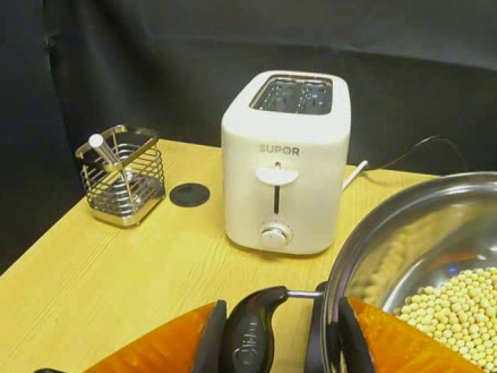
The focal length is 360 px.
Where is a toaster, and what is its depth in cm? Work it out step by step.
Location: (286, 161)
Edge pixels: (222, 157), (345, 168)
Apparent size = sqrt((345 - 222)^2 + (168 - 157)^2) = 123 px
True size: about 11.5 cm
Distance = focal length * true size / apparent size = 360 * 11.5 / 123 = 33.7 cm
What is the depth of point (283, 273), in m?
0.348
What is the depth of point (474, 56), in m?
0.555
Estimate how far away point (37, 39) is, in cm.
54.3
